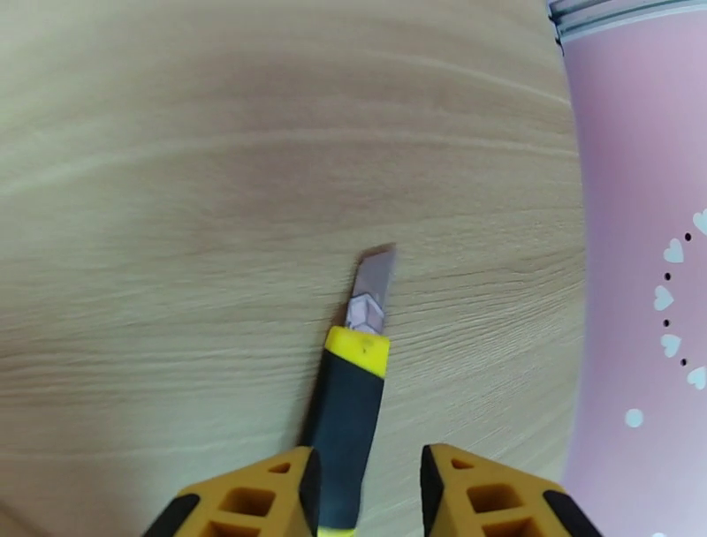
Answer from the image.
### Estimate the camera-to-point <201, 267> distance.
13.8 cm

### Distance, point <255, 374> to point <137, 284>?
6.4 cm

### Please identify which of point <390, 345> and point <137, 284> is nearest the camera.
point <137, 284>

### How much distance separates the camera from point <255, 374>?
15.2 cm

